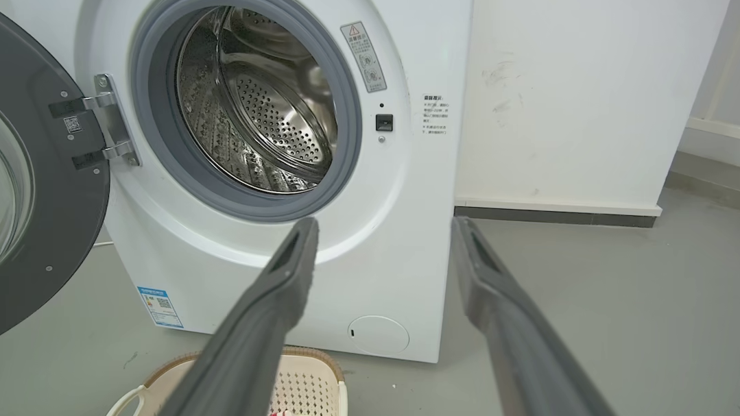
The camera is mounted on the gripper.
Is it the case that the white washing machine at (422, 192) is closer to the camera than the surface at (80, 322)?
yes

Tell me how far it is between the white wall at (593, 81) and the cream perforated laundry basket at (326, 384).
Best guess: 0.959 metres.

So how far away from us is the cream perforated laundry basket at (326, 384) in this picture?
Estimated at 0.533 metres.

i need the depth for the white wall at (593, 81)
That's 0.868 metres.

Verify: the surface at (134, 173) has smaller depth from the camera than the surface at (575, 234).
yes

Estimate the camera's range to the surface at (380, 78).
0.415 metres.

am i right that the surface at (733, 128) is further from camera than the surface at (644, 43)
yes

